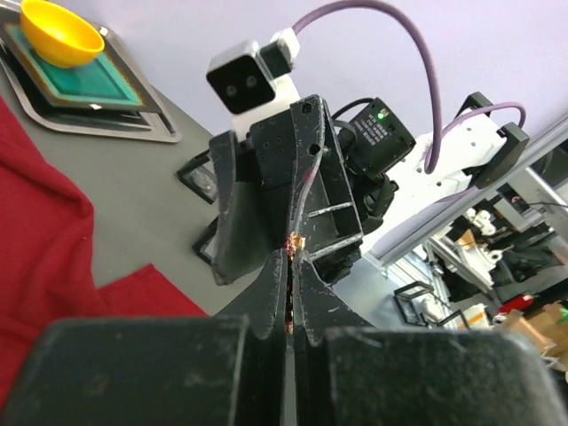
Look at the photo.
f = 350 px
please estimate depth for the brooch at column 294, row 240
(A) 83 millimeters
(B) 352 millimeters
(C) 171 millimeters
(C) 171 millimeters
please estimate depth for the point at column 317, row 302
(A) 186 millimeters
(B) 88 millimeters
(B) 88 millimeters
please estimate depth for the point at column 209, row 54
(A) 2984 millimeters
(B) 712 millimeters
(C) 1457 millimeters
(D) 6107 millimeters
(B) 712 millimeters
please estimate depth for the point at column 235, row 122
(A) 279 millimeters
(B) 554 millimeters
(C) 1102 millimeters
(A) 279 millimeters
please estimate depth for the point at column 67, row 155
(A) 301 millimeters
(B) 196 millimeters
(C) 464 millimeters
(C) 464 millimeters
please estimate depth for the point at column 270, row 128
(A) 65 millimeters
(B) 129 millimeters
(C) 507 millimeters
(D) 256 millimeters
(D) 256 millimeters
